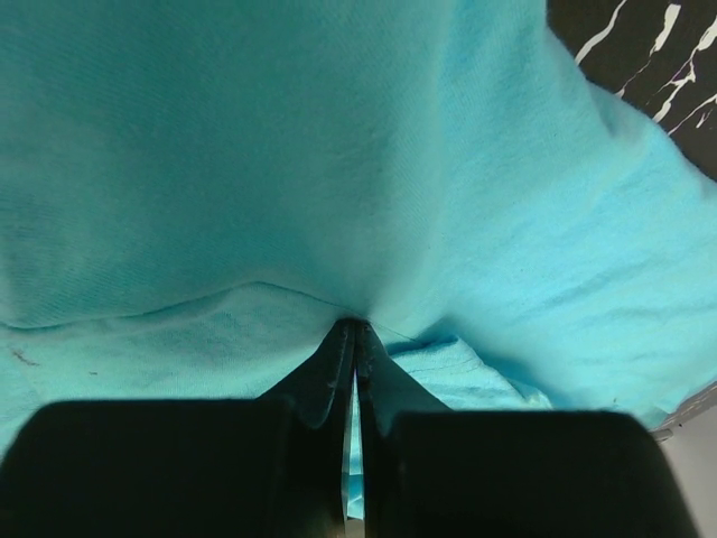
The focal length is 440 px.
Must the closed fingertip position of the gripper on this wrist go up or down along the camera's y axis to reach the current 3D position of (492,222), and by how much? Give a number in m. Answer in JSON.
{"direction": "up", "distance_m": 0.035}

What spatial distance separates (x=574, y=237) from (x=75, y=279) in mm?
150

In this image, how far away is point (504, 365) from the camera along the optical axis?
220 millimetres

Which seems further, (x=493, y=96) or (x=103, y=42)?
(x=493, y=96)

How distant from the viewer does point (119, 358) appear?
117 millimetres

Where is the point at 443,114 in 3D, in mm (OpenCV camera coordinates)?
(19, -36, 99)

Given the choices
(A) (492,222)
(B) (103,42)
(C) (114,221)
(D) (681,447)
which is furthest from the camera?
(D) (681,447)

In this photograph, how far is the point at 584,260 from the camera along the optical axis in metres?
0.167

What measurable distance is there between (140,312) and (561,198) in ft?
0.404

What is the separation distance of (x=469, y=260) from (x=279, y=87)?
0.087 m

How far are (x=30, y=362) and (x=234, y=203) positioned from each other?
0.222 ft

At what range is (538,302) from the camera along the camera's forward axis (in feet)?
0.594

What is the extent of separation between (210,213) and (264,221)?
0.013m

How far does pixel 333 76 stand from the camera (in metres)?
0.084

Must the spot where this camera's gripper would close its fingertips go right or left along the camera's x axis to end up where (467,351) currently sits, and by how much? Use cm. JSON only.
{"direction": "right", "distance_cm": 4.3}

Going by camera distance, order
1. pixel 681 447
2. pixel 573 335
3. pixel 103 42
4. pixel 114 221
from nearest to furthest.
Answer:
pixel 103 42, pixel 114 221, pixel 573 335, pixel 681 447

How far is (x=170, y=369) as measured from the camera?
127 mm

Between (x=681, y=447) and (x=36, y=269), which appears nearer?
(x=36, y=269)

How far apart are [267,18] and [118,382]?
10.6cm

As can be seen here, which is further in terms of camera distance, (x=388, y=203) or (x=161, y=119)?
(x=388, y=203)

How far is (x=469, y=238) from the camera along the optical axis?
13.6 cm

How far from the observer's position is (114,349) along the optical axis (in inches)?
4.49

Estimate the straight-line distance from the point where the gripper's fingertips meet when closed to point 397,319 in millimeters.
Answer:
15

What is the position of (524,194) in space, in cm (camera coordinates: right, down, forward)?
(4.8, -2.3, 12.7)

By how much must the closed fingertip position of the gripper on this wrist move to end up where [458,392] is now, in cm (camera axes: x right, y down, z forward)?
(4.4, 3.2, 3.9)

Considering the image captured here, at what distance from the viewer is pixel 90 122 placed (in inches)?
2.95

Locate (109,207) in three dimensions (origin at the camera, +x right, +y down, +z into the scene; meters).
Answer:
(-0.050, -0.013, 0.087)
